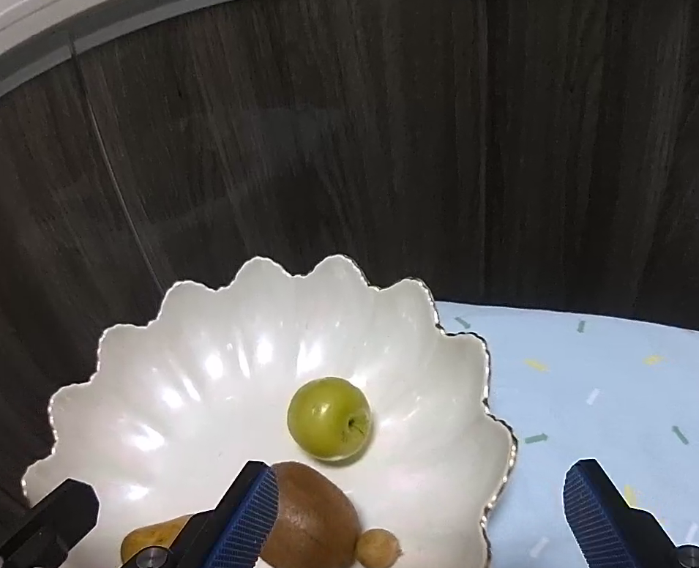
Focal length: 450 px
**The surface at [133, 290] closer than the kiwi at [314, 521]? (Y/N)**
N

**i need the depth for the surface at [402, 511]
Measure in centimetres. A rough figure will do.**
~22 cm

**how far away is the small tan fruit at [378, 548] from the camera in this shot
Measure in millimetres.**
~193 mm

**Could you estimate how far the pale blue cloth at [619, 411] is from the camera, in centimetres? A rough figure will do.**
~25 cm

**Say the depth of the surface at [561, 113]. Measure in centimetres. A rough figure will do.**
~42 cm

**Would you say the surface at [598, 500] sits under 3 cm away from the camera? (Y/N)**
N

